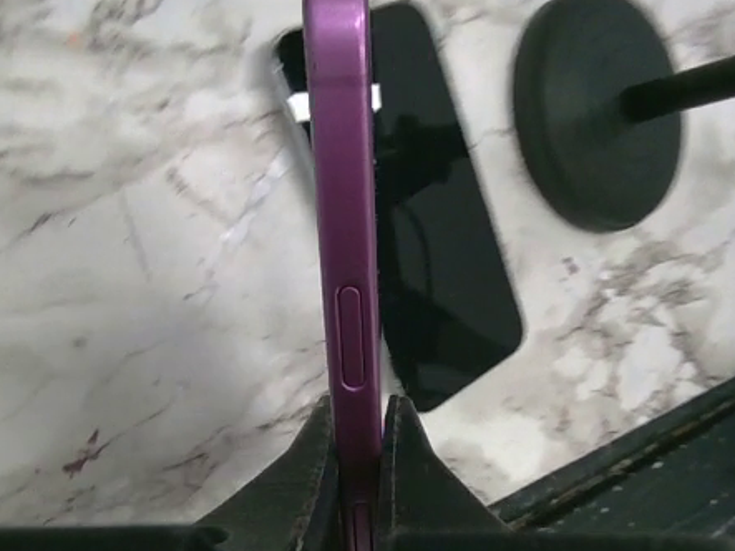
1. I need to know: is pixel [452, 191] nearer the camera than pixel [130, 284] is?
Nope
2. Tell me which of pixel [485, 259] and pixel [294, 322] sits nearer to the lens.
Pixel [294, 322]
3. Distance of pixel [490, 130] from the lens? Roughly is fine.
0.28 m
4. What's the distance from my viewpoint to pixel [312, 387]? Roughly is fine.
0.23 m
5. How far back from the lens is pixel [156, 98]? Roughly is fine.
0.21 m
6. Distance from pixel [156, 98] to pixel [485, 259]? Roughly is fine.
0.13 m
